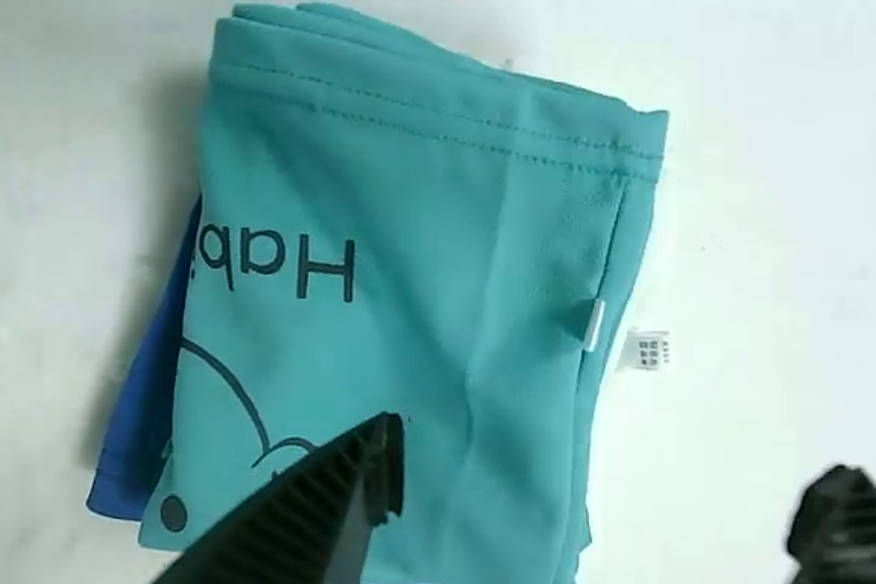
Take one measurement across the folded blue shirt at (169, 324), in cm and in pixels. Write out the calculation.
True span: about 10.3 cm
Edges: (116, 518), (200, 212)
Span in the image = sqrt((200 - 116)^2 + (518 - 212)^2) = 317 px
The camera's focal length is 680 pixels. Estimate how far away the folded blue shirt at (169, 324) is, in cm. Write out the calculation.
Distance from the camera = focal length * true span / span in the image = 680 * 10.3 / 317 = 22.1 cm
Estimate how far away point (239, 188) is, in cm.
19.6
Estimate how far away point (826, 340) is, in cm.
30.1
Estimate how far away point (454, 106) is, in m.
0.19
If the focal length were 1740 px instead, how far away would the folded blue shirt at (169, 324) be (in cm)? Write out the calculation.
Distance from the camera = focal length * true span / span in the image = 1740 * 10.3 / 317 = 56.5 cm
